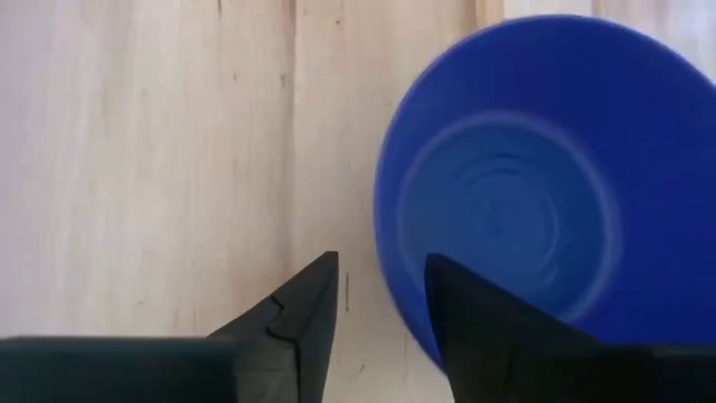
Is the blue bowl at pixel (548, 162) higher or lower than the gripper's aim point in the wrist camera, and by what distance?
up: 22 millimetres

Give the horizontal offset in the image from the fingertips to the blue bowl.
right: 62 millimetres

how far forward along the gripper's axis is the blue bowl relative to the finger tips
36 millimetres

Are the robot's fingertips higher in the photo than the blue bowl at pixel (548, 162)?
no

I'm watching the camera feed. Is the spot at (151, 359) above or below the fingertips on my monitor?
below

